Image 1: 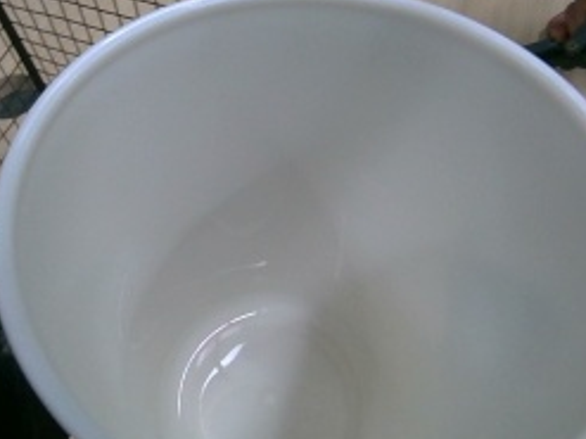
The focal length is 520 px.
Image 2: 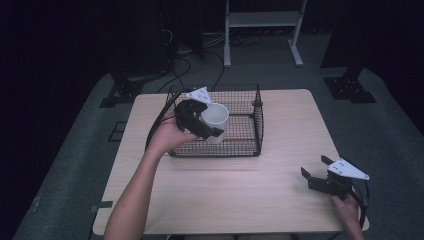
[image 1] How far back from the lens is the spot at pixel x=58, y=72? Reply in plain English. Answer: I'd say 41.8 cm.
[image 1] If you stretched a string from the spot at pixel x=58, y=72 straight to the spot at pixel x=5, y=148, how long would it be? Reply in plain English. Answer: I'd say 8.3 cm.
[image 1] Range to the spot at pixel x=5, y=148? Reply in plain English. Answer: It's 37.7 cm away.
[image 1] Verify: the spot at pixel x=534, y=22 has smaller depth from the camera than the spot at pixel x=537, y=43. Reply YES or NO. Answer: NO
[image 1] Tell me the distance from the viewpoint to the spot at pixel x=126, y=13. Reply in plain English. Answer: 45.5 cm or so.
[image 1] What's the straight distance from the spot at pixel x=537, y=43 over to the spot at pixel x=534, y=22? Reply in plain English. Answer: The distance is about 13.3 cm.
